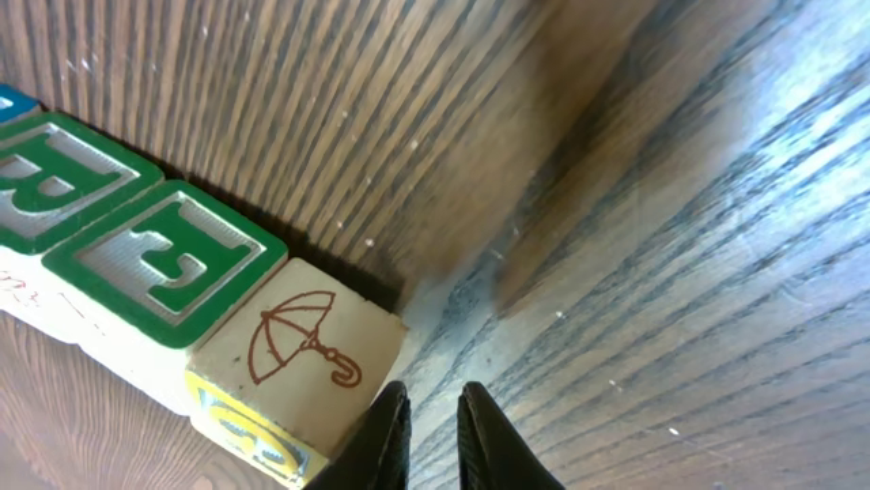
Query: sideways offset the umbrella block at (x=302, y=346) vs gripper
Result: left 2.5cm
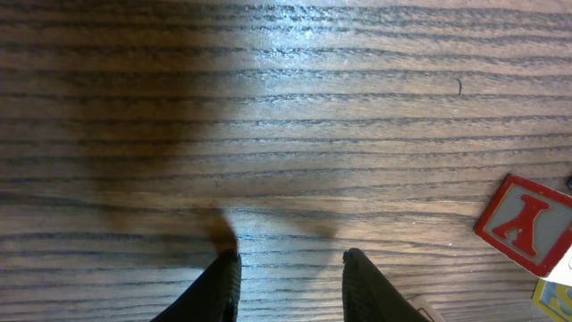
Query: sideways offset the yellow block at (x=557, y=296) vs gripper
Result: right 13.8cm
